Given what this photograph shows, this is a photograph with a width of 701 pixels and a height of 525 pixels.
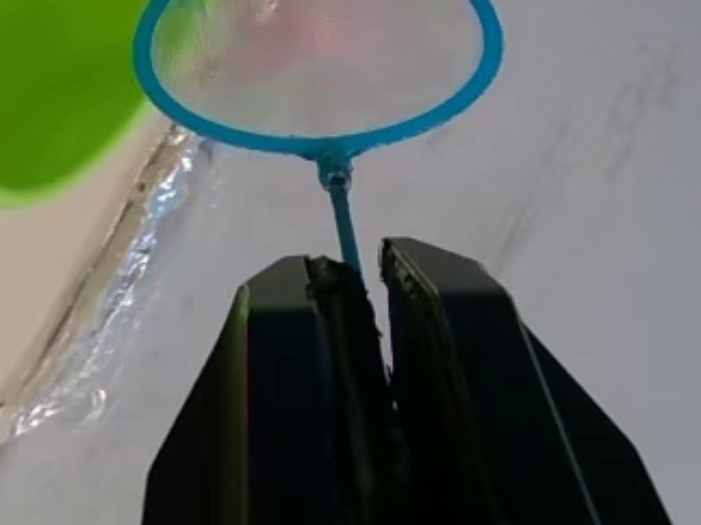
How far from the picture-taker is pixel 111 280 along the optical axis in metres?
0.58

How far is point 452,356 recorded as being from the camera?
0.07 metres

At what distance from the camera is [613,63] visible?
0.65m

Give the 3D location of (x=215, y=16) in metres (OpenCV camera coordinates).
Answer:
(-0.028, -0.052, 0.179)

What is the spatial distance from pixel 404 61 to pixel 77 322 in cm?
46.6

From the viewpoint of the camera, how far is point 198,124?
0.17m

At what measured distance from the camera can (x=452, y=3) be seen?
18.8 centimetres

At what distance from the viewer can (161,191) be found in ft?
1.87

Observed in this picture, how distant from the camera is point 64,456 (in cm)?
67.2

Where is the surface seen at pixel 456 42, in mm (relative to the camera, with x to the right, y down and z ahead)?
(22, -46, 184)

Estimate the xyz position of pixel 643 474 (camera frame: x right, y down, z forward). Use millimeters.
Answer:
(22, 16, 67)

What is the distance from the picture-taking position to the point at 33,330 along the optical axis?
0.54 metres

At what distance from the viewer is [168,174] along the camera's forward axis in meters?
0.57
